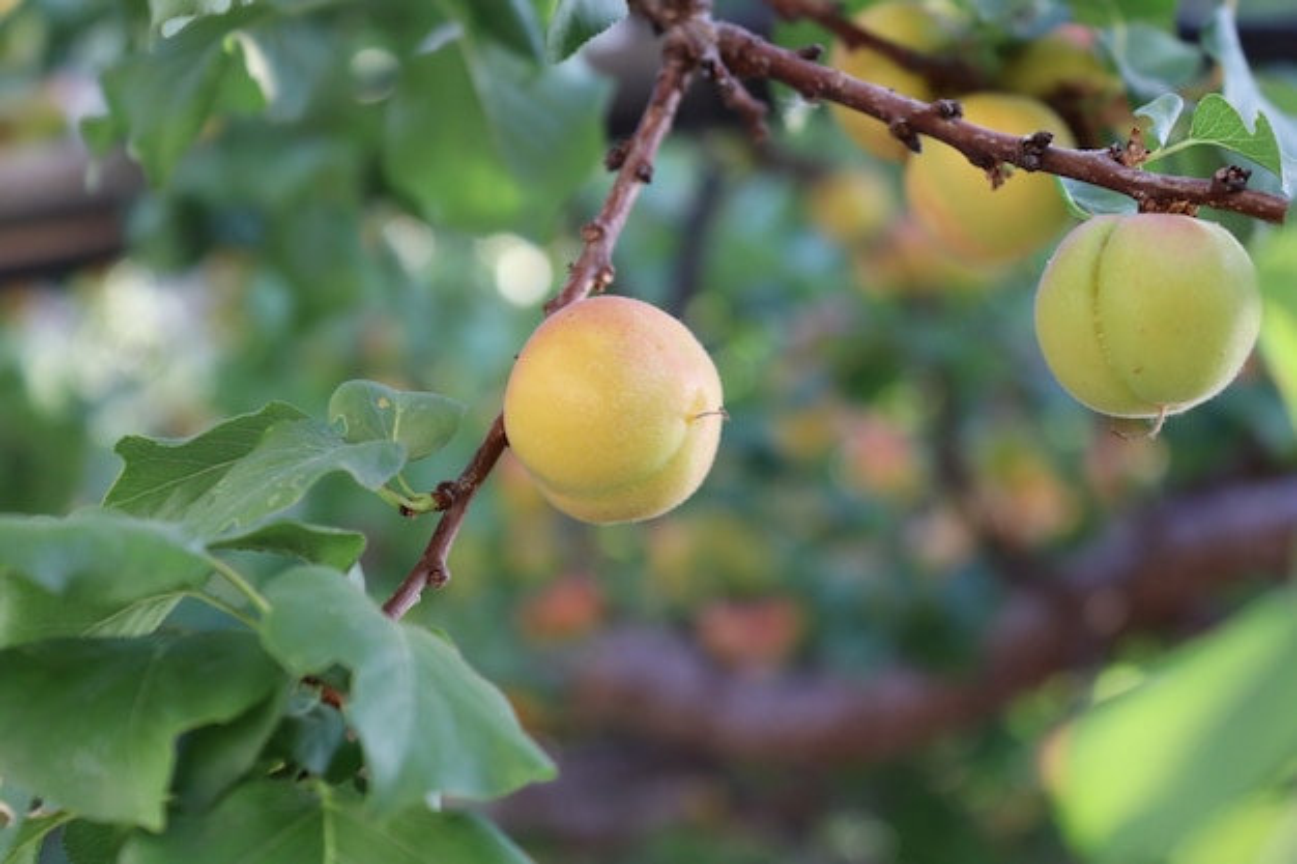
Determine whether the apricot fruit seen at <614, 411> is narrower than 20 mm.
No
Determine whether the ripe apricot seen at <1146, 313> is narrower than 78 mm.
Yes
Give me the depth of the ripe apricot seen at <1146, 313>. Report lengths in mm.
Somewhere near 456 mm.
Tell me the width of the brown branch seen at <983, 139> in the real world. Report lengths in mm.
My estimate is 8 mm.
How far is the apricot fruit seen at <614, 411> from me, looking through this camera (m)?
It's 0.459 m away.
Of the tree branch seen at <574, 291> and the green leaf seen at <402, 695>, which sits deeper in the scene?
My answer is the tree branch.
